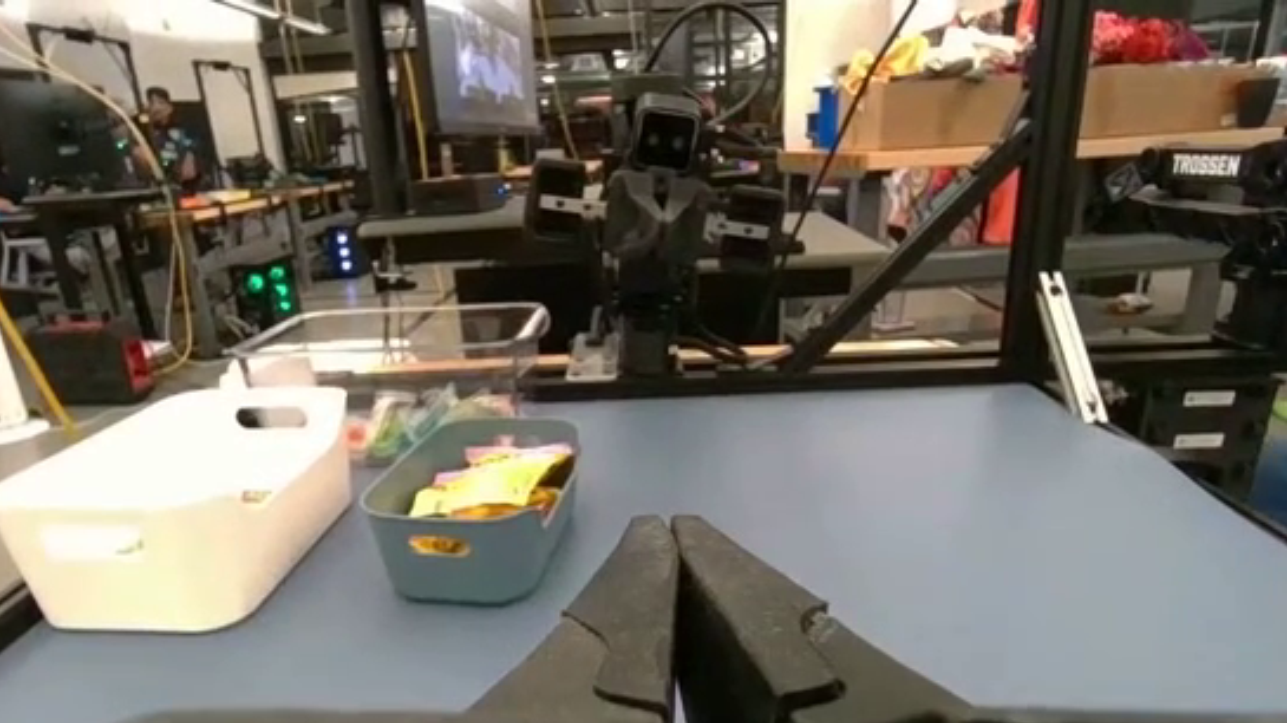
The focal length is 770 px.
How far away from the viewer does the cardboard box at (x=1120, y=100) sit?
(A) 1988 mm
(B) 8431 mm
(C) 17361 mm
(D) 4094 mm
A

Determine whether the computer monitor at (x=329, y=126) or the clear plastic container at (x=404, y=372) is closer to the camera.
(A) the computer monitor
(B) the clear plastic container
B

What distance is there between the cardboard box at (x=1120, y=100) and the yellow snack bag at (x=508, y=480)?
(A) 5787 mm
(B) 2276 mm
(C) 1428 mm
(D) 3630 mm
B

